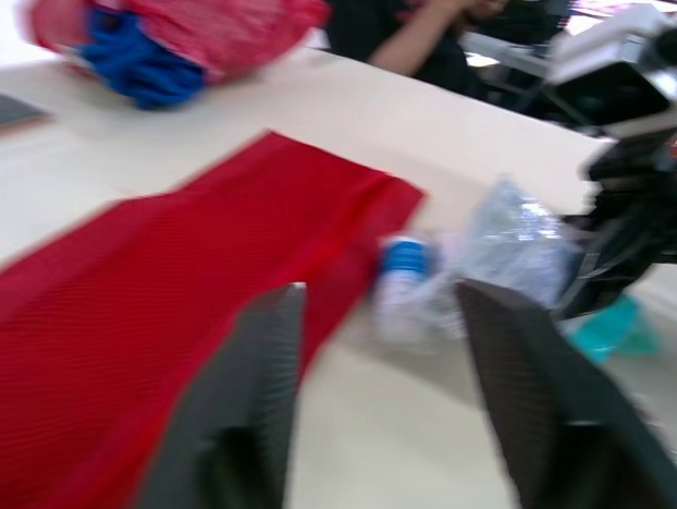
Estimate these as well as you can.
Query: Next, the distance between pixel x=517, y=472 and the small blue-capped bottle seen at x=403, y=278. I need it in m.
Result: 0.192 metres
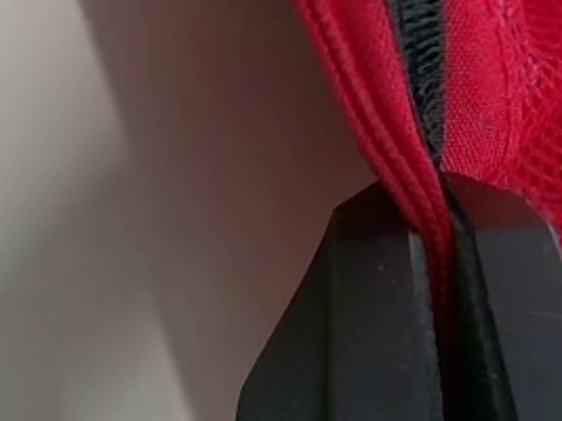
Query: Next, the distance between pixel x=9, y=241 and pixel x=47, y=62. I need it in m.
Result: 0.023 metres
